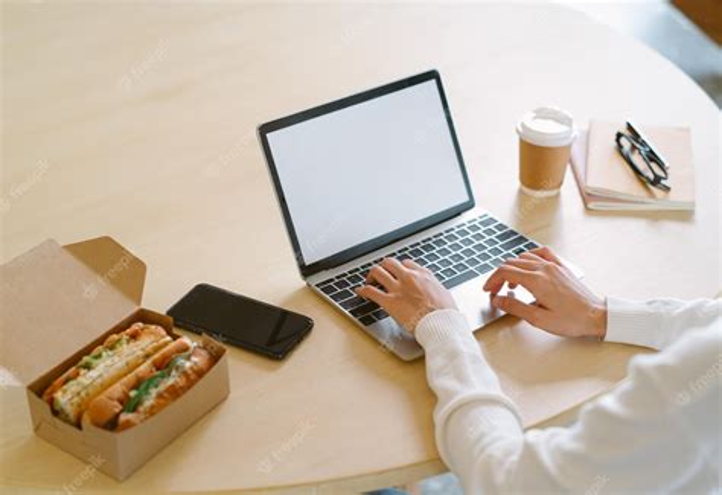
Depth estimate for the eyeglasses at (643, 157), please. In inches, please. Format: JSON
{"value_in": 79.4}
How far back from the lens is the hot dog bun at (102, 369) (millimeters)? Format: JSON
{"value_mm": 1610}
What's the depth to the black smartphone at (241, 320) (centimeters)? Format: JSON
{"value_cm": 175.6}
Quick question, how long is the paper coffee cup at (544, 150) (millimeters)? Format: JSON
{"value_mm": 112}
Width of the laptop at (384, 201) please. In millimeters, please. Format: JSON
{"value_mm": 329}
